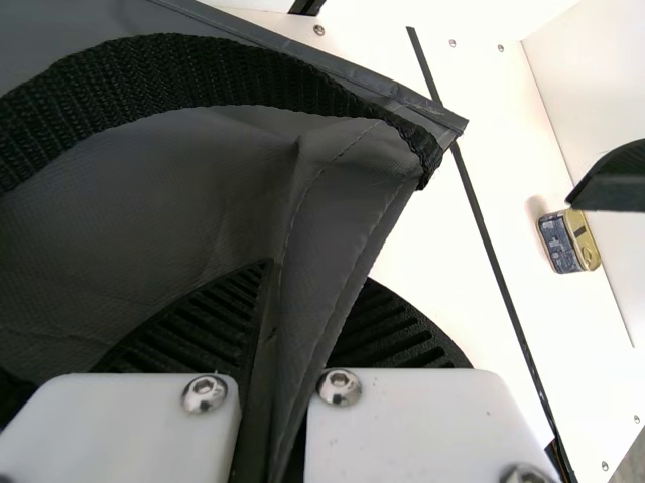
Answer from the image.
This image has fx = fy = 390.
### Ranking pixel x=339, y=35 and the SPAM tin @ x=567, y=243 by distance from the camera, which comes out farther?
the SPAM tin @ x=567, y=243

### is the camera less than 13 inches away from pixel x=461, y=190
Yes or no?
no

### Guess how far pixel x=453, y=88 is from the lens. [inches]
about 22 inches

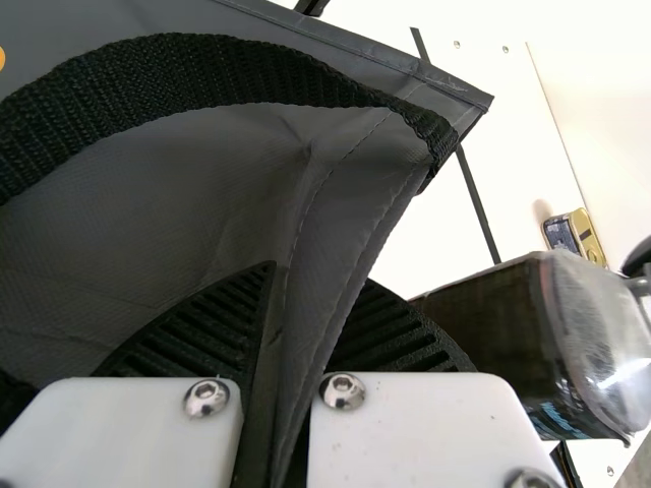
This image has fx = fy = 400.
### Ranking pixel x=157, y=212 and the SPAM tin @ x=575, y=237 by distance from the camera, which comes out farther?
the SPAM tin @ x=575, y=237

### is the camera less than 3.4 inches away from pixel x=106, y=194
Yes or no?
no

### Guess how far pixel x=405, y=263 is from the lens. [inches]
about 17 inches

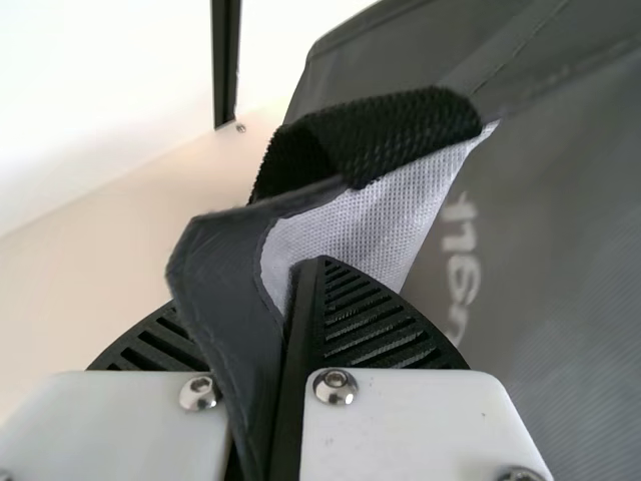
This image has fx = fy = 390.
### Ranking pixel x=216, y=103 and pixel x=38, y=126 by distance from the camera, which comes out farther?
pixel x=216, y=103

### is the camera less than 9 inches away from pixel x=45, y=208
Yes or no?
no

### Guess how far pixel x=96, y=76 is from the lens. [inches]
about 16 inches

